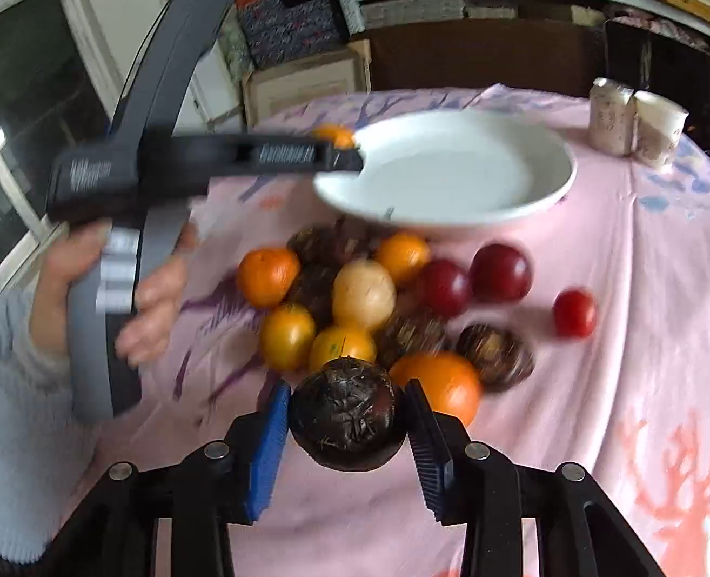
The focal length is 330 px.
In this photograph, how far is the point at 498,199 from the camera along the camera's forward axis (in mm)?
266

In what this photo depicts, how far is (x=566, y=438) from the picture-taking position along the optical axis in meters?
0.127

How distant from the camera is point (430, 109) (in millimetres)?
474

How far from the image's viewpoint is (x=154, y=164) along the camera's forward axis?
0.095 metres

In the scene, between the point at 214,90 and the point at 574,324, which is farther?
the point at 214,90

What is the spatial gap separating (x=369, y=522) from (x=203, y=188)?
0.159 meters

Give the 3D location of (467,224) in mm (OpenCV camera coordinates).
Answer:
(73, -42, 207)

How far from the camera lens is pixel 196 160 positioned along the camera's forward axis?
0.340 feet

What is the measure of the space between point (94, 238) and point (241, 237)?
0.234 metres

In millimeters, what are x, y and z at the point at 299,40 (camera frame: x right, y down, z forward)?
(-241, -1114, 1173)

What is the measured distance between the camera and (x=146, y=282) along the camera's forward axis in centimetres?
13.3

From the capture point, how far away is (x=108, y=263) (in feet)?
0.382

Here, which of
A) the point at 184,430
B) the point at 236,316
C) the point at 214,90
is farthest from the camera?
the point at 214,90

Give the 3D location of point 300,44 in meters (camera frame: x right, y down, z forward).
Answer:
(-0.238, -1.100, 1.190)

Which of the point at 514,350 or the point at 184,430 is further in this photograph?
the point at 184,430

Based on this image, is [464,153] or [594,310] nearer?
[594,310]

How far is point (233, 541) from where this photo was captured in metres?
0.125

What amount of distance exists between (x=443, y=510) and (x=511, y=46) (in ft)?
3.995

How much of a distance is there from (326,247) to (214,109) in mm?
1473

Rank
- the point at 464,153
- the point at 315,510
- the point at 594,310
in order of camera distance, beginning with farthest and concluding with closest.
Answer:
the point at 464,153 → the point at 594,310 → the point at 315,510

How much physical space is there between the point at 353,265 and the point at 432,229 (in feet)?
0.209

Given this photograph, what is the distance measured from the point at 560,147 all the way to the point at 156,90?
13.06 inches

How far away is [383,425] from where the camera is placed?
97mm
